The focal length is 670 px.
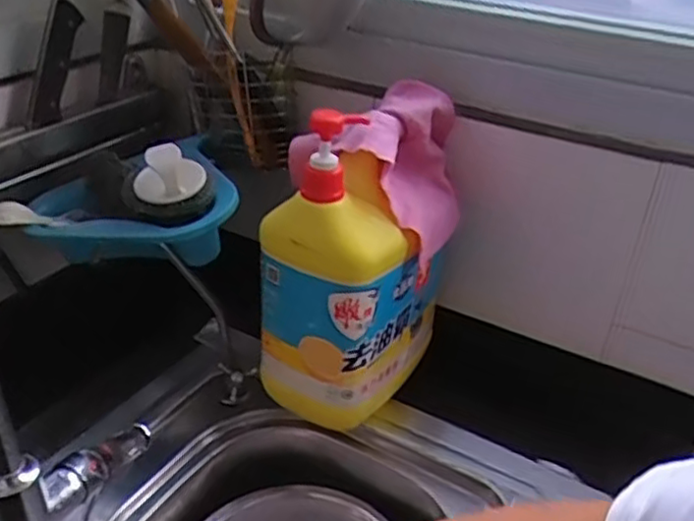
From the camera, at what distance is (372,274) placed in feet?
1.935

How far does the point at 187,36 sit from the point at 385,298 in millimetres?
346

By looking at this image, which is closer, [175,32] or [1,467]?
[1,467]

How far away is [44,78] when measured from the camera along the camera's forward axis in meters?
0.686

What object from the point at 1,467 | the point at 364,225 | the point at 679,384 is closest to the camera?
the point at 1,467

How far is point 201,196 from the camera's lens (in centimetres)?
63.7

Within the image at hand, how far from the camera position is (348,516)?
0.731 meters

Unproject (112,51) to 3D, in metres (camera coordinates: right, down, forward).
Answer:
(-0.261, -0.232, 0.750)

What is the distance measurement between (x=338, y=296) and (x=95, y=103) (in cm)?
37.7

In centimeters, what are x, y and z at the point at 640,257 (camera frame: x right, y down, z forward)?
(30.6, -0.4, 70.3)

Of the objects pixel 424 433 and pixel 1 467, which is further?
pixel 424 433

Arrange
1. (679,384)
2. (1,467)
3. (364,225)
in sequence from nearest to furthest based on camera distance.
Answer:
(1,467)
(364,225)
(679,384)

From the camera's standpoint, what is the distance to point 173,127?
31.36 inches

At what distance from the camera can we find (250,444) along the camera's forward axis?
0.744 meters

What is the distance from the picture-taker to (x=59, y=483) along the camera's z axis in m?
0.535

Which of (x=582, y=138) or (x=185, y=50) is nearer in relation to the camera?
(x=582, y=138)

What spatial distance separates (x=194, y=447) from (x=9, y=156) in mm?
337

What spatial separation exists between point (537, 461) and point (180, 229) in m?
0.419

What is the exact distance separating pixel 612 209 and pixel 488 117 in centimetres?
16.7

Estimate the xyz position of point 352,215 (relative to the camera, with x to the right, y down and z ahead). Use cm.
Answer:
(0.5, -3.9, 58.2)

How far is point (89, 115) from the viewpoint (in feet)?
2.457

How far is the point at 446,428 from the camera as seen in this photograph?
2.354ft

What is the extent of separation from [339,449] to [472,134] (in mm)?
359
